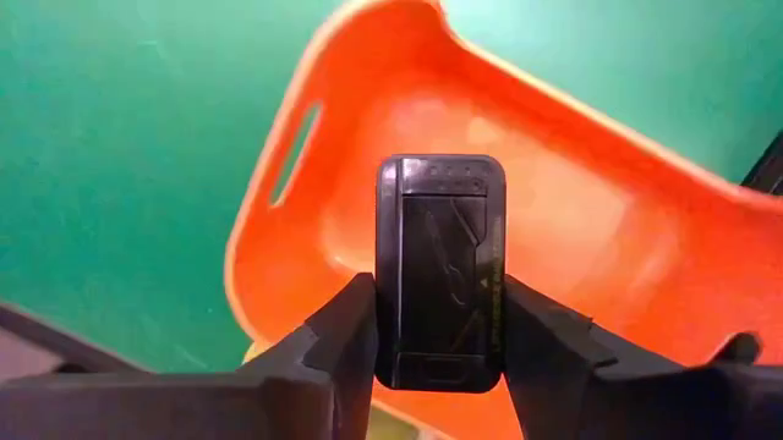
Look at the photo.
right shift needed to reach the orange tray located at (575,194)?
=> Yes.
In image space from the wrist cam, does the gripper go up or down toward the dark grey box located at (441,269)?
=> Go up.
What's the depth to the dark grey box located at (441,269)?
=> Looks like 0.091 m.
Tell me how far into the scene the orange tray located at (575,194) sits, measured from the camera.
=> 0.206 m from the camera.
